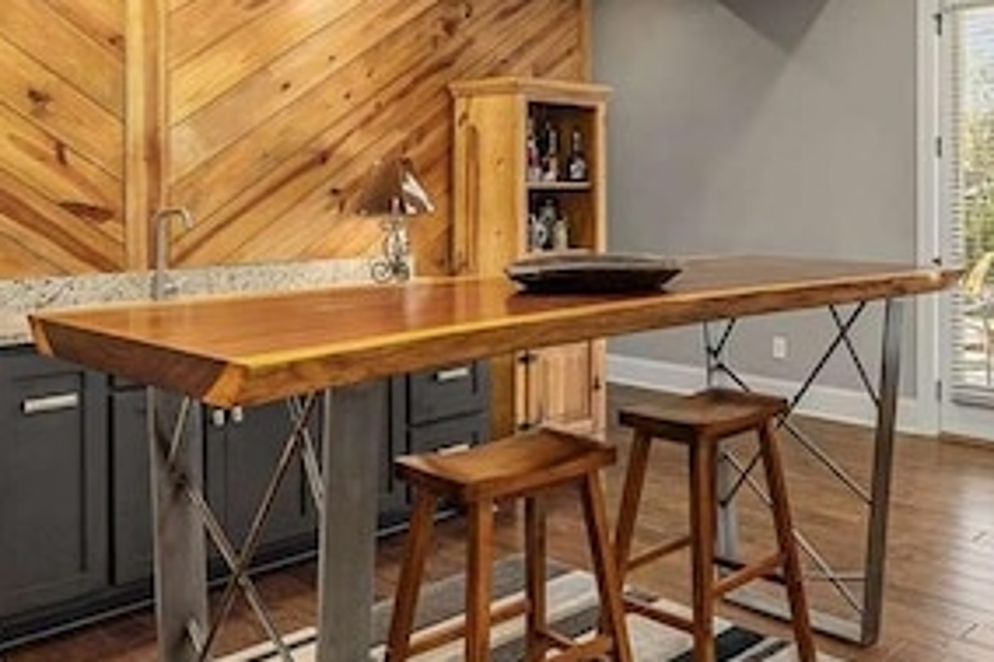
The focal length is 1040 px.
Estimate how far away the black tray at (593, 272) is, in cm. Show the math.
Opposite edges: (505, 271), (682, 270)
Actual size ≈ 37.8 cm
Size in the image = √((682 - 505)² + (271 - 270)²) = 177 px
Depth = focal length × actual size / size in the image = 1040 × 37.8 / 177 = 222.1 cm
